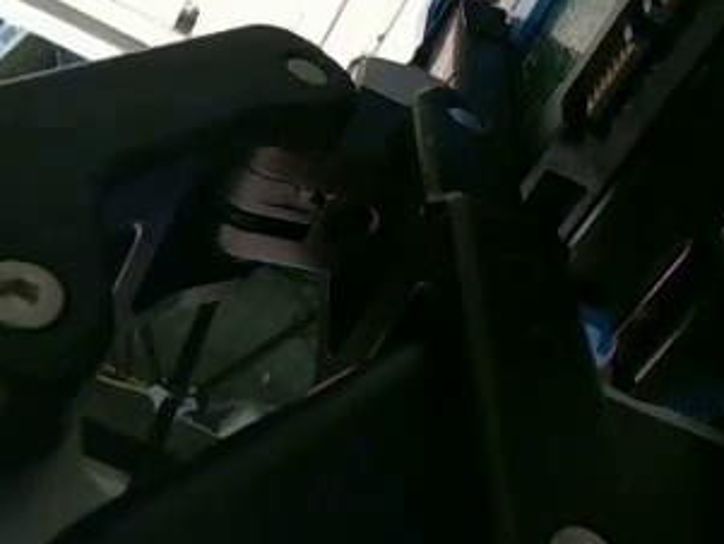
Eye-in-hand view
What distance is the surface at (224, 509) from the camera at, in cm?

It's about 6.9 cm away.

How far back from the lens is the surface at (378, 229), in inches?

Depth: 4.5 in.

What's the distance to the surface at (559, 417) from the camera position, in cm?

7.7 cm or so.

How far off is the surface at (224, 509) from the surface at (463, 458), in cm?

It comes to 1.8 cm.

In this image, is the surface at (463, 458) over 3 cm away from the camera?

Yes

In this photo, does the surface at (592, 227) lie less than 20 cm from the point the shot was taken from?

Yes

